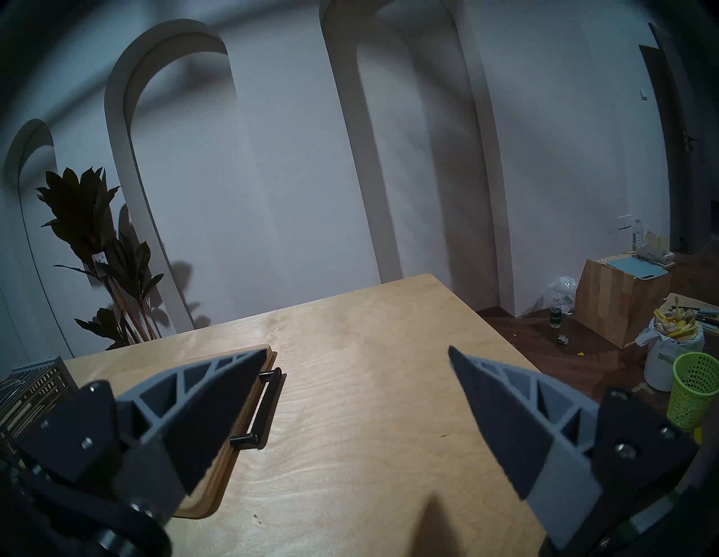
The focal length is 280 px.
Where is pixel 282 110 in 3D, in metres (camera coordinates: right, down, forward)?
(-0.367, -0.852, 1.299)

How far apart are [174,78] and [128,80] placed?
0.35 metres

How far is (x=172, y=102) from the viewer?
138.9 cm

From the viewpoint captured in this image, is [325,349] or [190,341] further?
[190,341]

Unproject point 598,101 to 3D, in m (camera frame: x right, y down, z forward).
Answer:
(1.500, -1.103, 1.306)

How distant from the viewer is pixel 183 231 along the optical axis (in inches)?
63.44

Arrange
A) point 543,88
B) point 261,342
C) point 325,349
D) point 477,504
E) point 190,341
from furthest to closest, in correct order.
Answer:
point 543,88 > point 190,341 > point 261,342 > point 325,349 > point 477,504

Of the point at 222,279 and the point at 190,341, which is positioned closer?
the point at 190,341

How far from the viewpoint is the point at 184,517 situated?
0.18 m

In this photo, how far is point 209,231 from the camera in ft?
5.32

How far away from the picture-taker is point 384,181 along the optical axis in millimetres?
1600

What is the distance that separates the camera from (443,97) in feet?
4.84

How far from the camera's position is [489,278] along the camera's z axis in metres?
1.80

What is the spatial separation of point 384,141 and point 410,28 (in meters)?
0.69

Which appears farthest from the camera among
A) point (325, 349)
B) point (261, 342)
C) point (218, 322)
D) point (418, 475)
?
point (218, 322)

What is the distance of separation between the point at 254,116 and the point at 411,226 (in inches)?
41.98

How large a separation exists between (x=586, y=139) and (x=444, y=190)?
36.50 inches

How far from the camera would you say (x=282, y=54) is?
3.980 ft

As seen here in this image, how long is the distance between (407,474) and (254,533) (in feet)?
0.40

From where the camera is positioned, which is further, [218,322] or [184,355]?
[218,322]

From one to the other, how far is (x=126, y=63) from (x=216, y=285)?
148.3 cm

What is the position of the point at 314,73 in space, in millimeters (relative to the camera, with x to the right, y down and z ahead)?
(-205, -1024, 1250)

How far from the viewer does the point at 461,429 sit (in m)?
0.22
